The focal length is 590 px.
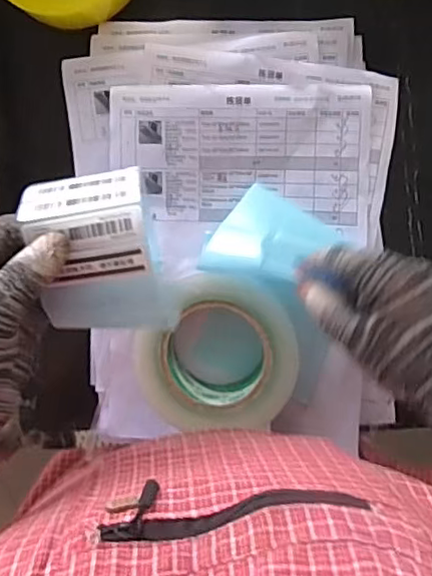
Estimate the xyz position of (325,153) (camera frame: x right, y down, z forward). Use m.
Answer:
(0.088, -0.109, 0.469)

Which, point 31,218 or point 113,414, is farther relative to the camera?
point 113,414

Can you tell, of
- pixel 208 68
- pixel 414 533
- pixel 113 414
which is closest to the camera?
pixel 414 533

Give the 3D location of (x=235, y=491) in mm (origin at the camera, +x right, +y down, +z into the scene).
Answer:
(9, 97, 316)

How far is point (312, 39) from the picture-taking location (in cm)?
44.9

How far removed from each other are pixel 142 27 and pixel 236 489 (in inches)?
13.93

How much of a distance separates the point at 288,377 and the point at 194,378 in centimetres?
8.6

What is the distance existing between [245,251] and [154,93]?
14.7 cm

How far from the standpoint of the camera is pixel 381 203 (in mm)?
477

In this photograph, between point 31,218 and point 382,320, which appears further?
point 382,320

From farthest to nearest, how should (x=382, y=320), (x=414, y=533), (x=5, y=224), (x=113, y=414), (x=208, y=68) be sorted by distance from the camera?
1. (x=113, y=414)
2. (x=208, y=68)
3. (x=382, y=320)
4. (x=5, y=224)
5. (x=414, y=533)

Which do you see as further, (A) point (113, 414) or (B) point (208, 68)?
(A) point (113, 414)

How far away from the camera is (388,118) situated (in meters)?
0.460

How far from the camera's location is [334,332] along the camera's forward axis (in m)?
0.407

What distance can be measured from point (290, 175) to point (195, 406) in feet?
0.640

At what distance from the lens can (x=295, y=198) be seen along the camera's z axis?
481mm

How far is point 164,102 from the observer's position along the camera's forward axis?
46.0 cm

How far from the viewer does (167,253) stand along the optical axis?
1.654 ft

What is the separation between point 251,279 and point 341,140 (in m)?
0.133

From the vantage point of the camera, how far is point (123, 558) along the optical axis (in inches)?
10.84

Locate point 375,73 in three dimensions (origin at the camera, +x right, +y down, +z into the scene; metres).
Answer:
(0.128, -0.172, 0.456)

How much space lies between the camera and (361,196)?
18.74 inches

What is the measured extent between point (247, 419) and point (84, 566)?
8.76 inches
